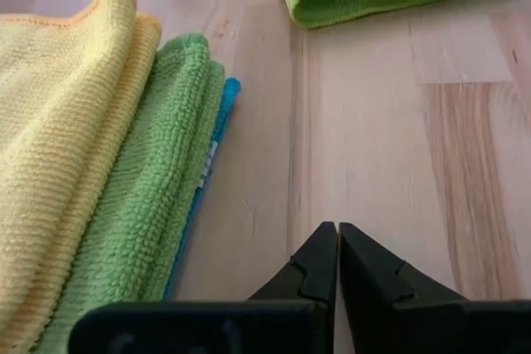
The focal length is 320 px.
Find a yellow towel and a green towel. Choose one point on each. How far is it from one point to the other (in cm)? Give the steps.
Yellow towel: pixel (72, 63), depth ≈ 9.4 cm
Green towel: pixel (129, 246), depth ≈ 7.7 cm
Difference in the image plane ≈ 5.8 cm
Depth difference = 9.4 − 7.7 = 1.7 cm
Straight-line distance = √(difference in the image plane² + depth difference²) = √(5.8² + 1.7²) = 6.0 cm
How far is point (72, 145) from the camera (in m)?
0.078
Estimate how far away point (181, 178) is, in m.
0.091
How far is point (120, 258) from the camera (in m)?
0.076
